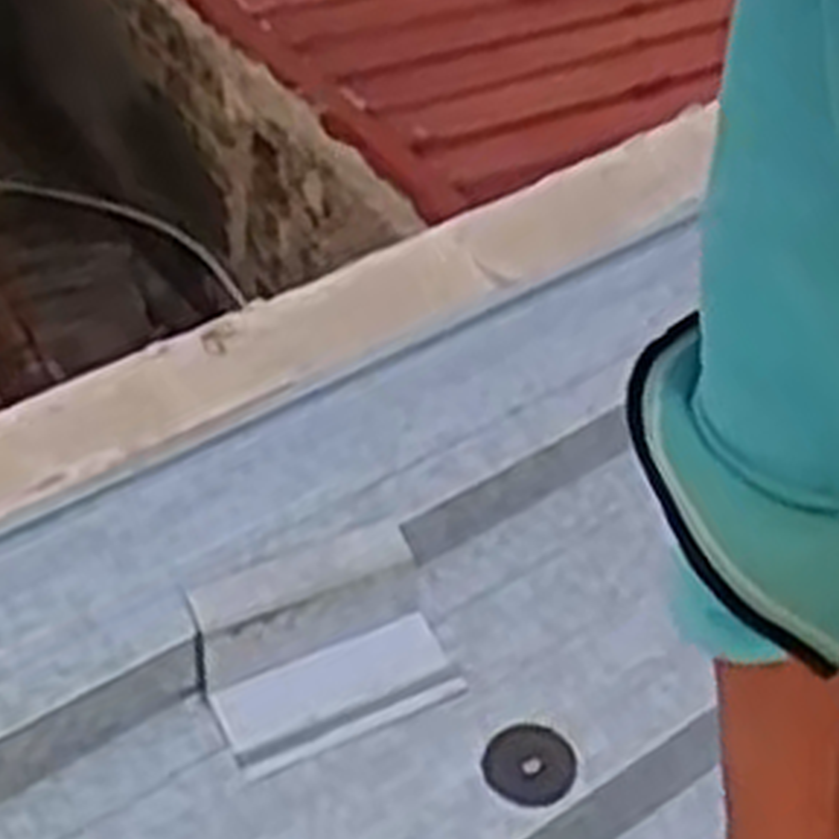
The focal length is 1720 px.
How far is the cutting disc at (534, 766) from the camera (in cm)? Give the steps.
Edge pixels: (480, 766), (578, 766)
True size: about 8.1 cm
Size in pixels = 578 - 480 = 98 px
Distance from the camera = focal length * true size / size in pixels = 1720 * 8.1 / 98 = 142.2 cm
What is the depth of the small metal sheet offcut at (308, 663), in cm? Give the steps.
Edge pixels: (203, 694), (422, 605)
True size: about 20.9 cm
Size in pixels = sqrt((422 - 203)^2 + (694 - 605)^2) = 236 px
Distance from the camera = focal length * true size / size in pixels = 1720 * 20.9 / 236 = 152.3 cm
